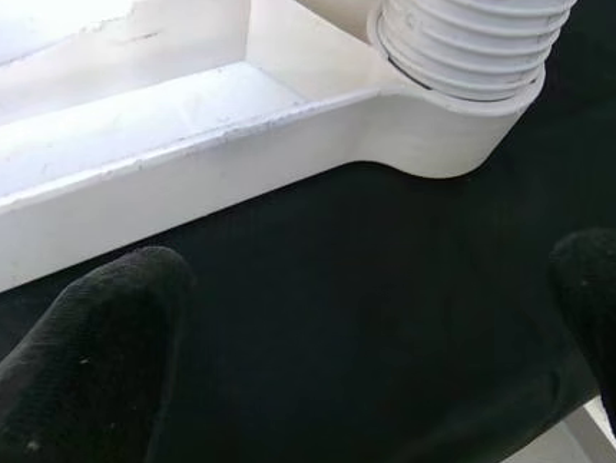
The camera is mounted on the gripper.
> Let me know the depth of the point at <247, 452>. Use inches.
~6.7 inches
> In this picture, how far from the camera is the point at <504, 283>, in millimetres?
~209 millimetres
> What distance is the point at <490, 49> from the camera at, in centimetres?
~17.3 centimetres
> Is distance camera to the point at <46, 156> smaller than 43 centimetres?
yes
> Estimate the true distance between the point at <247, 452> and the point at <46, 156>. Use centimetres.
~12.1 centimetres
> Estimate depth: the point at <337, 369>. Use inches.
~7.3 inches
